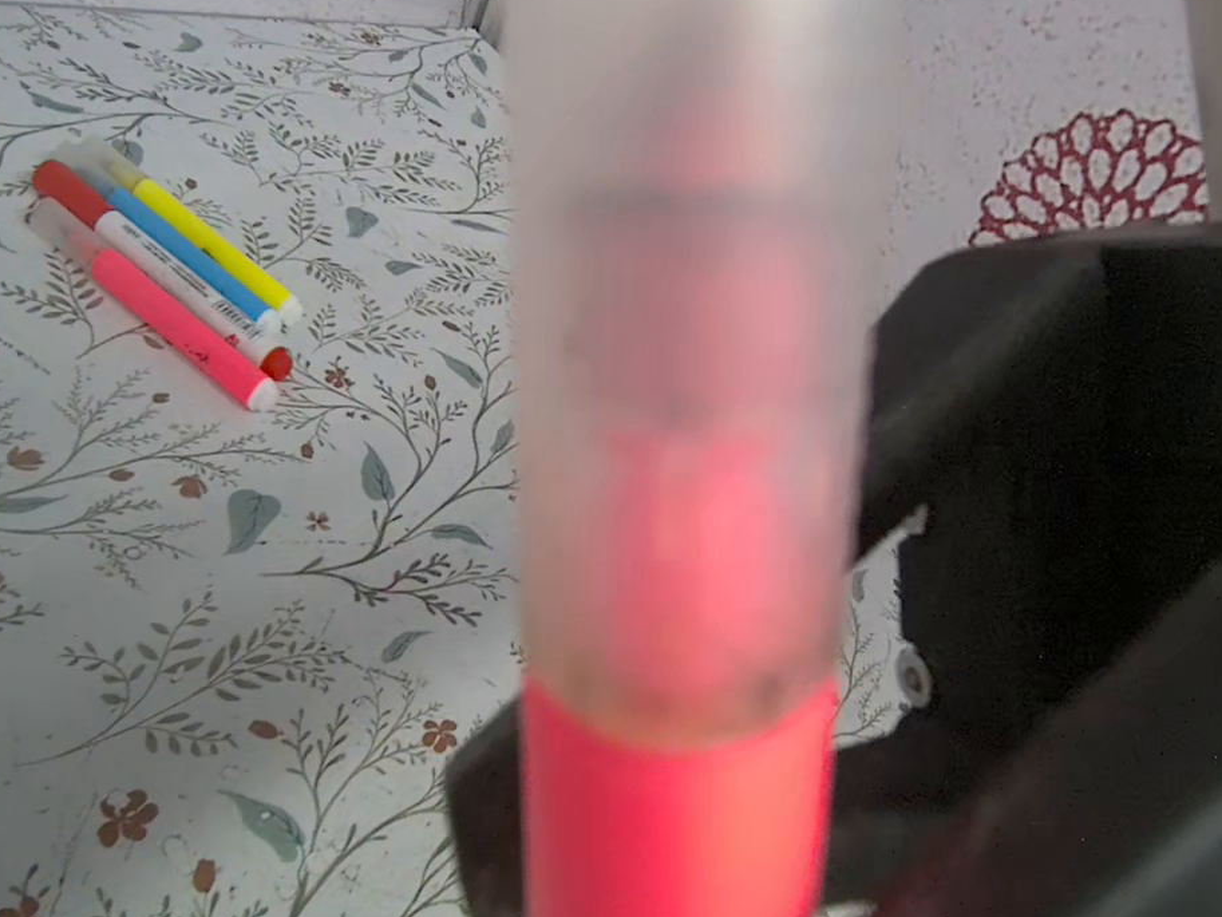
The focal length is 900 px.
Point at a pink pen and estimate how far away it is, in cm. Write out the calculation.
Location: (52, 222)
Endpoints: (33, 208), (274, 404)
Span in the image = √((274 − 33)² + (404 − 208)²) = 311 px
Physical span ≈ 14.8 cm
Distance = focal length × physical span / span in the image = 900 × 14.8 / 311 = 42.8 cm
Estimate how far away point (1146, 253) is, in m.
0.089
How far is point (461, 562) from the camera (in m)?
0.403
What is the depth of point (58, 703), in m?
0.290
